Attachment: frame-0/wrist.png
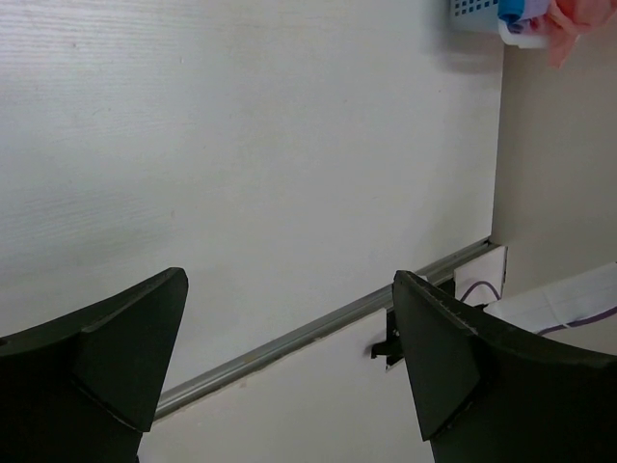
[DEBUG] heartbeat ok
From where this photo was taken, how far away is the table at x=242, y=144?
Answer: The depth is 0.42 m.
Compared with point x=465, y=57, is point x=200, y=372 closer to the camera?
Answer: Yes.
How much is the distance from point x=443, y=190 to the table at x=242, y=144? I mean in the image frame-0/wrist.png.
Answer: Roughly 0.40 m.
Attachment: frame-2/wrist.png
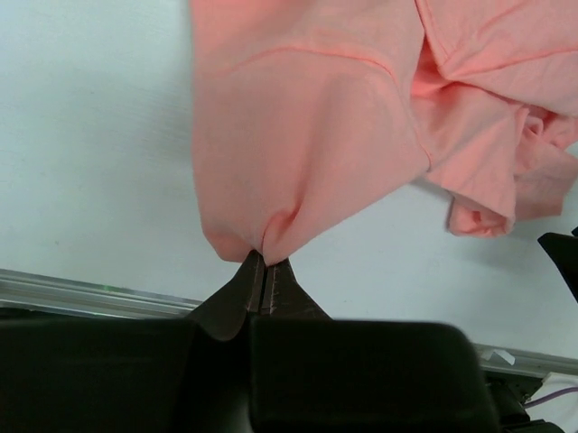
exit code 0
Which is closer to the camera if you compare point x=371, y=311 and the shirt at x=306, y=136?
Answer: Closer: the shirt at x=306, y=136
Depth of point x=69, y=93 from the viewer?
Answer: Roughly 0.29 m.
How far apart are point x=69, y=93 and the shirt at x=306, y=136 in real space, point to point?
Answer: ~0.20 m
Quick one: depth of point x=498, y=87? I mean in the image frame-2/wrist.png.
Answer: That's 0.31 m.
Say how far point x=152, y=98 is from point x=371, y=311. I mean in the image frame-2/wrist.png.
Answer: ~0.36 m
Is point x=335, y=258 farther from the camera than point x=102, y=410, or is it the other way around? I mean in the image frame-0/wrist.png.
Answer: The more distant is point x=335, y=258.
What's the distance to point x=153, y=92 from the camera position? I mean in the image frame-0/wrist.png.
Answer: Looks like 0.36 m.
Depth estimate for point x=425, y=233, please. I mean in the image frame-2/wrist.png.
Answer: It's about 0.41 m away.
